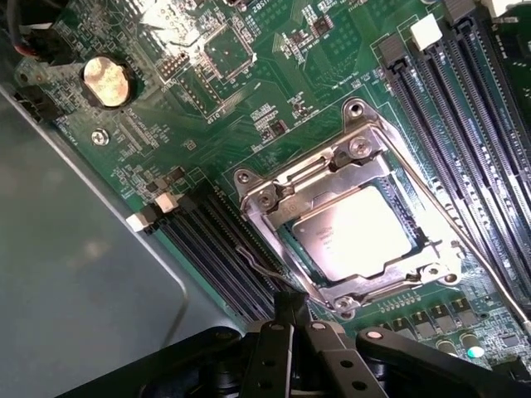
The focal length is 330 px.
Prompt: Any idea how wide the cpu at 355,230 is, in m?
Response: 0.043

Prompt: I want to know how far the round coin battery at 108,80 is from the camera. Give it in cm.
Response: 13.4

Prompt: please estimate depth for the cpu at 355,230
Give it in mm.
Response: 144

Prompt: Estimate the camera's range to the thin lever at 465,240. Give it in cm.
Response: 14.3

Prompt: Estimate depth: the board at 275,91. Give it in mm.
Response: 130

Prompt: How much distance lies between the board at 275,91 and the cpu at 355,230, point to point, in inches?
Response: 2.7

